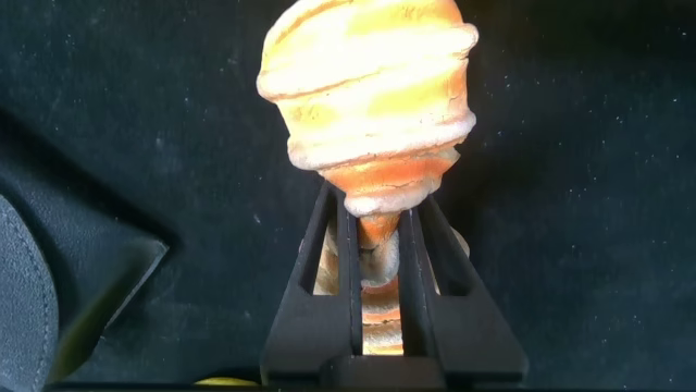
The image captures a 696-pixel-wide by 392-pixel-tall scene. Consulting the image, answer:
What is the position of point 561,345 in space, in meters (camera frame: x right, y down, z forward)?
(0.108, 0.073, 0.176)

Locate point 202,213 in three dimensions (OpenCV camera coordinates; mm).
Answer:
(-56, 6, 138)

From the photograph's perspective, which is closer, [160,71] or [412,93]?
[412,93]

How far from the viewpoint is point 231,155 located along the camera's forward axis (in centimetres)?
12.9

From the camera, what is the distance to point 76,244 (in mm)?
120

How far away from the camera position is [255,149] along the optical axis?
12.9 cm

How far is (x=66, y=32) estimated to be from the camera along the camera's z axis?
111mm

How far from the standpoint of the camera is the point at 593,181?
5.53 inches

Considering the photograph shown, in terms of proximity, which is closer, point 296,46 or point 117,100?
point 296,46

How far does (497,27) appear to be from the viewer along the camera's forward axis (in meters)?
0.12

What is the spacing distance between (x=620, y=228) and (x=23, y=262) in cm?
22.4

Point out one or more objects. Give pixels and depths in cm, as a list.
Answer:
- tan-and-orange twisted roll (370, 93): 8.5 cm

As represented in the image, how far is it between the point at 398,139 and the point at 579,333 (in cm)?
15.7

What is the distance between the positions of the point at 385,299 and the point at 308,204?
0.05 m

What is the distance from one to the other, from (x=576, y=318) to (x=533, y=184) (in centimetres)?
7.9

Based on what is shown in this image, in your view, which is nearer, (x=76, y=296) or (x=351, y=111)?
(x=351, y=111)

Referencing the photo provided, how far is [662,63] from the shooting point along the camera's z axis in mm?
123

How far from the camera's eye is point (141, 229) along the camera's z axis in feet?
0.44
